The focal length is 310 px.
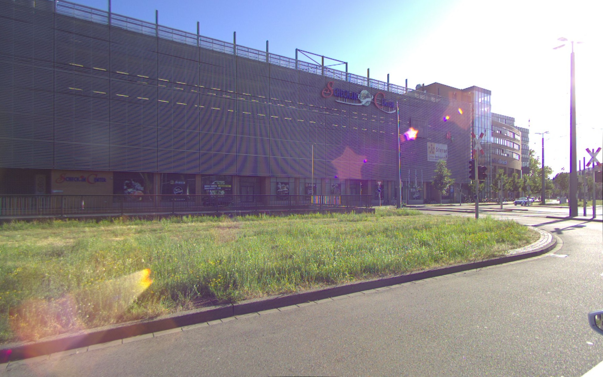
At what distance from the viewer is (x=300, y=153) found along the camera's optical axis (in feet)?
171

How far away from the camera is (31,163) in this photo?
3433 centimetres

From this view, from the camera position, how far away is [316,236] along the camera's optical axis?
10.3 m

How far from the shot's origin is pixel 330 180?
182ft

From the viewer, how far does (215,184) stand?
45.2 m

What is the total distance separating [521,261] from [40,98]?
4571cm

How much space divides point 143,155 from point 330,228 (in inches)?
1416

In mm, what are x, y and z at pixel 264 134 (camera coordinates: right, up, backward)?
(-6111, 8485, -48573)

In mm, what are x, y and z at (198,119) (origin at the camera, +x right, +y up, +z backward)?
(-14907, 9745, -43756)

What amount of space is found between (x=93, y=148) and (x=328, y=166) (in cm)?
3448

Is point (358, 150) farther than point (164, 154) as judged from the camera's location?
Yes

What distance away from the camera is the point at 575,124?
2267 centimetres

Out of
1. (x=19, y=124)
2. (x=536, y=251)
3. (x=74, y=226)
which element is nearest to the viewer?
(x=536, y=251)

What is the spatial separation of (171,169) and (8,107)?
1729 cm

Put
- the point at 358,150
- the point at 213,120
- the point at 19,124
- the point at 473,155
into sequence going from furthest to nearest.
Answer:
the point at 358,150 > the point at 213,120 > the point at 19,124 > the point at 473,155

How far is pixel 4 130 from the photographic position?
109 ft

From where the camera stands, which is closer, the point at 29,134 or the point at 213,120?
the point at 29,134

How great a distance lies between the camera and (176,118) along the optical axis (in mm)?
41996

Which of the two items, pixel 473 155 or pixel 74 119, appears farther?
pixel 74 119

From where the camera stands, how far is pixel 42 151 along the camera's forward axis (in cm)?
3476

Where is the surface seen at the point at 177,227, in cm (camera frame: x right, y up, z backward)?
(-527, -147, -1291)

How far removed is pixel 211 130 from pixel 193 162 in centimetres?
510

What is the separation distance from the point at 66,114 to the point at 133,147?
7594 millimetres
